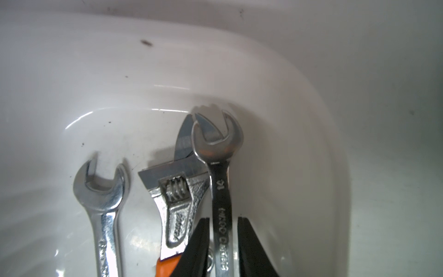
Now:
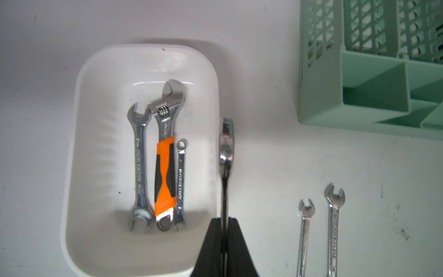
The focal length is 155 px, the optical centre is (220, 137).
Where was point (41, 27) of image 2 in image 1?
out of view
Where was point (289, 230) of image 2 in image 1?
out of view
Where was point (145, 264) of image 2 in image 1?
out of view
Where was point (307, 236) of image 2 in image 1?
out of view
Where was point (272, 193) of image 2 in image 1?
out of view
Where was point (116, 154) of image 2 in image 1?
[56, 267]
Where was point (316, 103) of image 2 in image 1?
out of view
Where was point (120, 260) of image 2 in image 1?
out of view
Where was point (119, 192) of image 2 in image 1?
out of view
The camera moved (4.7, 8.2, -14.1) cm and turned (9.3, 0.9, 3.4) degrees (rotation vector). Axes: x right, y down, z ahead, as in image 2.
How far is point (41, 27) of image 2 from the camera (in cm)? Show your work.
Same point in image 1: out of view, so can't triangulate
Depth ~ 24.7 cm
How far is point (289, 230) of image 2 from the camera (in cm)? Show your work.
Same point in image 1: out of view, so can't triangulate
Depth ~ 23.3 cm
